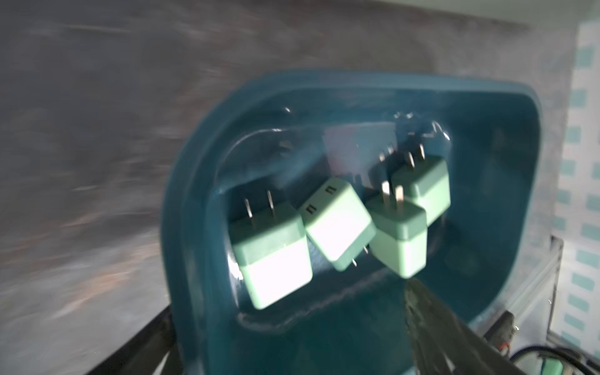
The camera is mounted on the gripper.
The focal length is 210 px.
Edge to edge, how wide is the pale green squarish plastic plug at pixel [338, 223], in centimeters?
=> It's about 5.1 centimeters across.
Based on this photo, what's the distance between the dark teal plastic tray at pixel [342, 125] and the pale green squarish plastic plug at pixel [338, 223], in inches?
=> roughly 2.5 inches
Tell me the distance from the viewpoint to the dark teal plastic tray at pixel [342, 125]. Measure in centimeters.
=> 14.7 centimeters from the camera.
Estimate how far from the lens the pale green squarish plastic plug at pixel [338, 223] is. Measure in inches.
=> 5.5 inches or so.
